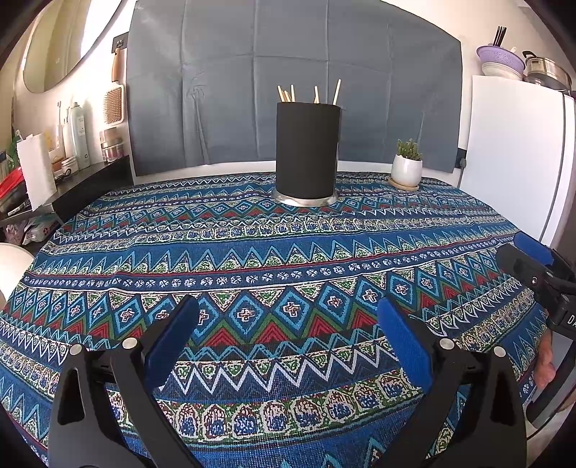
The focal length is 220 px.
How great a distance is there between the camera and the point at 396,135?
613mm

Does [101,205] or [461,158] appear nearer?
[101,205]

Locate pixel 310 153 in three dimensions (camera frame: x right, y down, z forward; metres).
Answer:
(0.034, -0.119, 0.315)

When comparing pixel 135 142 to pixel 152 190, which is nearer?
pixel 152 190

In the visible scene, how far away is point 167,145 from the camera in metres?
0.532

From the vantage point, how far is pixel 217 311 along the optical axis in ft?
0.547

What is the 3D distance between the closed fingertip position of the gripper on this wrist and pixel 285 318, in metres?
0.045

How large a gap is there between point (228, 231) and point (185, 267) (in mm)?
74

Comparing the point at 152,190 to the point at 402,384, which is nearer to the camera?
the point at 402,384

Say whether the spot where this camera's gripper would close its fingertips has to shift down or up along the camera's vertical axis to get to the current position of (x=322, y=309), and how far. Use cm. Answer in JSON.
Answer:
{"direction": "down", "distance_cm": 2.6}

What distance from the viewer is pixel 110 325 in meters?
0.134

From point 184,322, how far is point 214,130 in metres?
0.570

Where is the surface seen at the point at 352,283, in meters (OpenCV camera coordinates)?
(0.062, 0.047, 0.201)

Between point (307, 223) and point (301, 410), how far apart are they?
0.229 m

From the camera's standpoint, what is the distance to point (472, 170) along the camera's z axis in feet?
2.157

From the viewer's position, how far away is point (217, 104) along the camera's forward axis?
0.501 meters

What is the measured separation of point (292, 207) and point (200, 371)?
272 millimetres

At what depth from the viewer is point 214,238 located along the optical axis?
10.05 inches

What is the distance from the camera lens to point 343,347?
141mm

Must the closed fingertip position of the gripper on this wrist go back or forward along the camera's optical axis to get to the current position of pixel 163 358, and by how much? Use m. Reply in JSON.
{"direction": "back", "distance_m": 0.064}

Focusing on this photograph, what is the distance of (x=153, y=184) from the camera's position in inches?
17.61

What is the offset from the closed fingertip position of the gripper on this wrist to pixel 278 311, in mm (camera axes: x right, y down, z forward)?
(-6, 27, 40)

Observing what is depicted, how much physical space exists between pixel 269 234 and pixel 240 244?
0.038 metres

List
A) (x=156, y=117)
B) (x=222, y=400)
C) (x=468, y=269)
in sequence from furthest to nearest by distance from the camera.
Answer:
(x=156, y=117) > (x=468, y=269) > (x=222, y=400)

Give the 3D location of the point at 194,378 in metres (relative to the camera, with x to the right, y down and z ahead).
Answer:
(-0.060, 0.093, 0.112)

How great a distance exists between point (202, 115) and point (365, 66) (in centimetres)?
49.3

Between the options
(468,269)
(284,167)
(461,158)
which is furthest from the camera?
(461,158)
